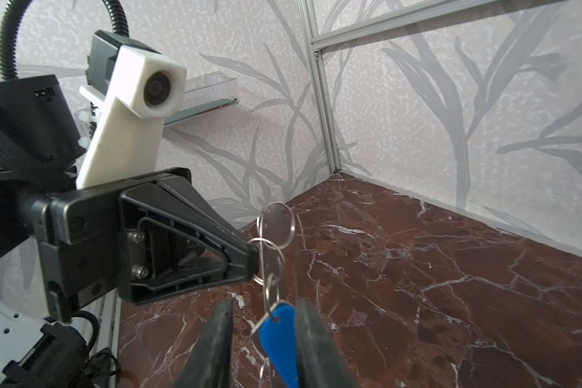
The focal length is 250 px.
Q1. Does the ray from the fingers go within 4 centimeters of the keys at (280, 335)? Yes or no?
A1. yes

